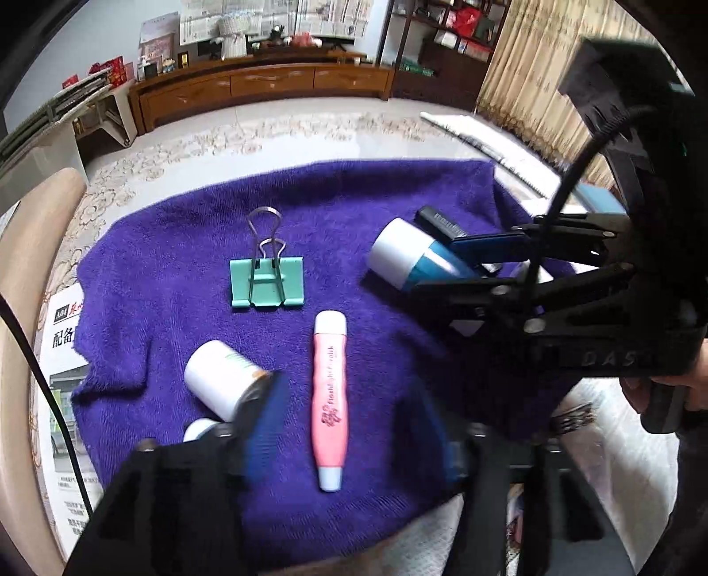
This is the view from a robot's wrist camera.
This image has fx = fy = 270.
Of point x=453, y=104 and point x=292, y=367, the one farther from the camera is point x=453, y=104.
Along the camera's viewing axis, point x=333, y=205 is one hundred ninety-nine millimetres out.
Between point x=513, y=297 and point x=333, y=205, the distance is one hundred fifty-two millimetres.
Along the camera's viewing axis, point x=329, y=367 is one hundred twenty-six millimetres out.
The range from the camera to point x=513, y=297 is ninety-one millimetres.
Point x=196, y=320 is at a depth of one hundred thirty-seven millimetres.
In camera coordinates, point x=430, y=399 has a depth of ninety-three millimetres.
